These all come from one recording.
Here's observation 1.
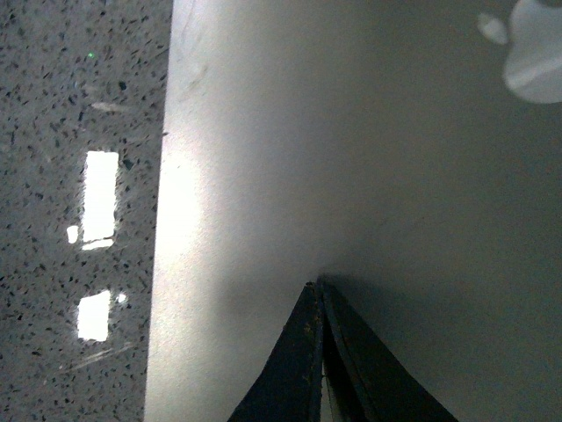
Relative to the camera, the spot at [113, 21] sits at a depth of 0.11 m.
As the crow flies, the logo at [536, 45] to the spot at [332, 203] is 0.07 m.
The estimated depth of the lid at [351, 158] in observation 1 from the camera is 0.10 m.
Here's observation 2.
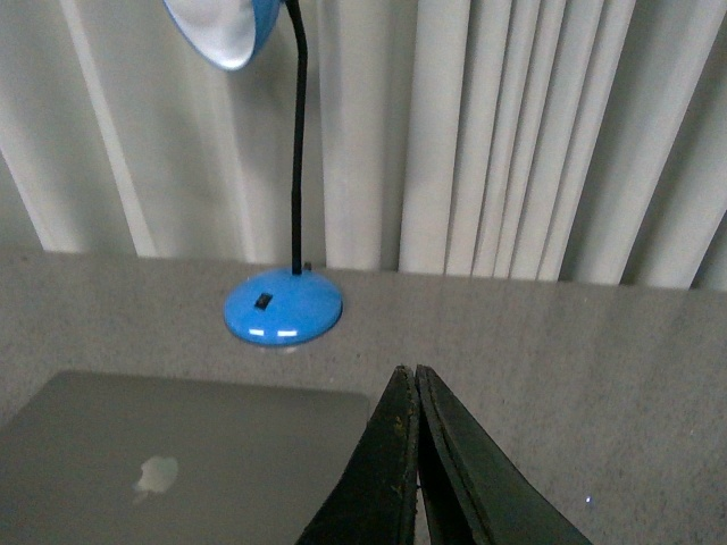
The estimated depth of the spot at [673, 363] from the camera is 0.48 m.
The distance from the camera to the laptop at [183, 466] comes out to 0.36 m.
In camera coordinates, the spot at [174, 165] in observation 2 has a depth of 0.61 m.
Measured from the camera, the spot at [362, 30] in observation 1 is 0.10 m away.
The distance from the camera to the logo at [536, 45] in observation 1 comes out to 0.10 m.
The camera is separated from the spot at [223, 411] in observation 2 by 0.41 m.
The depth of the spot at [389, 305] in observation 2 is 0.56 m.
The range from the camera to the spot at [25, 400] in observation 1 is 0.12 m.
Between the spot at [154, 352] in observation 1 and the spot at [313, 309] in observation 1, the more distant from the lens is the spot at [154, 352] in observation 1.
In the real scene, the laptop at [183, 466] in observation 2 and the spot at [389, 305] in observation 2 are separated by 0.29 m, point to point.
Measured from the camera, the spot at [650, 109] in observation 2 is 0.49 m away.
